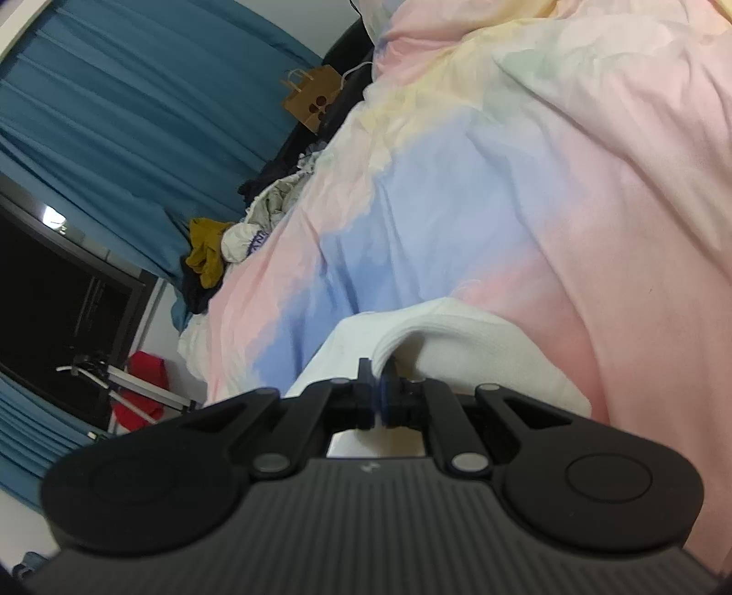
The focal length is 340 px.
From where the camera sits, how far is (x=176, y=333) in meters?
1.466

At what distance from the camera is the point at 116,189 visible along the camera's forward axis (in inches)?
44.45

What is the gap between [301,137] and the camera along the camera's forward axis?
1465 mm

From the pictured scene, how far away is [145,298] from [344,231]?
4.889ft

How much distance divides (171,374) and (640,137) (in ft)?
6.077

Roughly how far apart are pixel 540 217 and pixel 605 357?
112 mm

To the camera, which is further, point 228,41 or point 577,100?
point 228,41

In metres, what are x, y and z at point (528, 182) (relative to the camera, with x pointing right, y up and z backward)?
(0.125, 0.083, -0.244)

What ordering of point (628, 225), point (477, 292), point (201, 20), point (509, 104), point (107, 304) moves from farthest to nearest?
point (107, 304) > point (201, 20) > point (509, 104) > point (477, 292) > point (628, 225)

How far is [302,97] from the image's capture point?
1259 mm

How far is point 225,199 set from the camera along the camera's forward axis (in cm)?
143.6

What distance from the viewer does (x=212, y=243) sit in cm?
108.7

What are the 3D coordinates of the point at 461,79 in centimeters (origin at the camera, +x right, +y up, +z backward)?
(12.2, 28.4, -39.3)

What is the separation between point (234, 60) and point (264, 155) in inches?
21.00

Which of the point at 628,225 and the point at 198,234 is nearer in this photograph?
the point at 628,225

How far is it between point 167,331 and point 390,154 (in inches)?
58.62

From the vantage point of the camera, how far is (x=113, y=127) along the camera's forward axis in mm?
1084

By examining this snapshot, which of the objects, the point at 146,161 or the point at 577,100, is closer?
the point at 577,100

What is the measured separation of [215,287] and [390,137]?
890mm

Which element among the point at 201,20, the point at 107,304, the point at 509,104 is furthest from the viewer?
the point at 107,304

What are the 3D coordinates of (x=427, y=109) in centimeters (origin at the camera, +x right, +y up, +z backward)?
(7.9, 25.6, -44.0)

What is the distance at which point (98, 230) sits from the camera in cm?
108.5

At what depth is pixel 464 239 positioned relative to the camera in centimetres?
27.5
